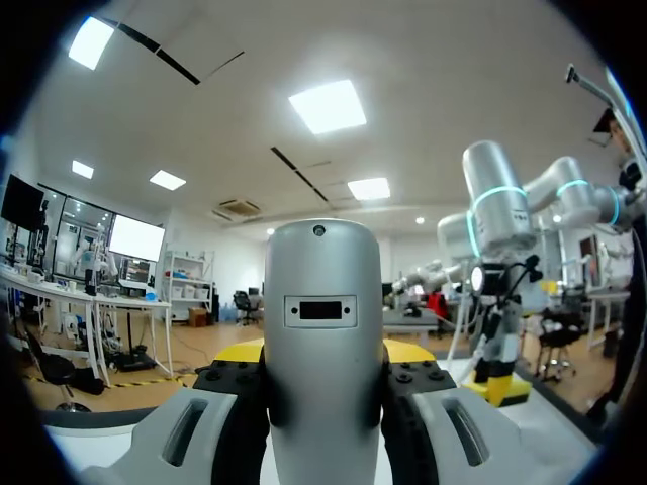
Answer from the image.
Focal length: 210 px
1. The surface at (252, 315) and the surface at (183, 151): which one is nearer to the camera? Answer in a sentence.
Comparing the surface at (252, 315) with the surface at (183, 151), the nearer to the camera is the surface at (183, 151).
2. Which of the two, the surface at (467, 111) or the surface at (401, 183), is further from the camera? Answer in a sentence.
From the camera's viewpoint, the farther of the surface at (467, 111) and the surface at (401, 183) is the surface at (401, 183).
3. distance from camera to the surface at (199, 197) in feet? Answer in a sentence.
The estimated depth of the surface at (199, 197) from the camera is 11.8ft.
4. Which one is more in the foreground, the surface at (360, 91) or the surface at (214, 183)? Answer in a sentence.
Between the surface at (360, 91) and the surface at (214, 183), the one closer to the camera is the surface at (360, 91).
